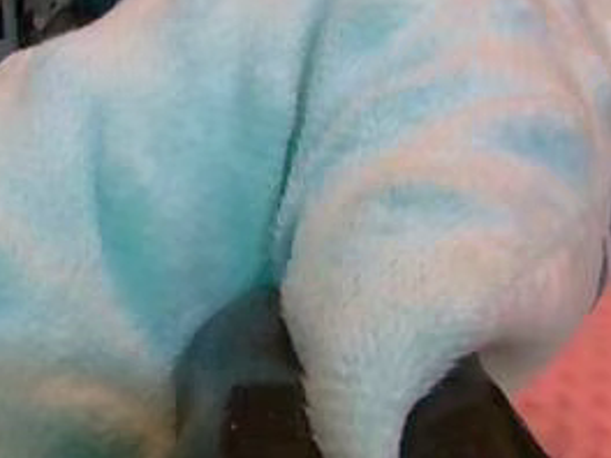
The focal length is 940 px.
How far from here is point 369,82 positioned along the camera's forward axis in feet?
0.34

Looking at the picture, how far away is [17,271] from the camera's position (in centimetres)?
9.5

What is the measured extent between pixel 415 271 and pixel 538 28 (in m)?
0.05

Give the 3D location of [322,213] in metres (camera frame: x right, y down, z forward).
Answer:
(0.002, -0.001, 0.090)

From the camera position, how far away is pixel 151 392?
0.09 meters

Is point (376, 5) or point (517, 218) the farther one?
point (376, 5)

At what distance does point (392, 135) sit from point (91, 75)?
40 millimetres

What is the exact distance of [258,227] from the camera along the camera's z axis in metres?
0.10

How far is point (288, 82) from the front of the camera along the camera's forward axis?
0.11 m

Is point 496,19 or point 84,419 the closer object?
point 84,419

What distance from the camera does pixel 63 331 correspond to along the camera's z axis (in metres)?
0.09

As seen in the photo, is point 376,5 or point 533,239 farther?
point 376,5

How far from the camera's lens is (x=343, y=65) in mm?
108

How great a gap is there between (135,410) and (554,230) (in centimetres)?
4.4

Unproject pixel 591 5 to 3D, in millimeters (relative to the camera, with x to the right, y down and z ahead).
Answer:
(42, -33, 143)

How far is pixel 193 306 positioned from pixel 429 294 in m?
0.03

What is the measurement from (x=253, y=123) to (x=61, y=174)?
0.02 metres

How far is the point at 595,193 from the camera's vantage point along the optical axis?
102mm

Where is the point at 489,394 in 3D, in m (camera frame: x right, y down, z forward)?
(0.014, 0.012, 0.070)

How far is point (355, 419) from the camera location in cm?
6.8

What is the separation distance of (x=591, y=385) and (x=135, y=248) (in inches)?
19.85
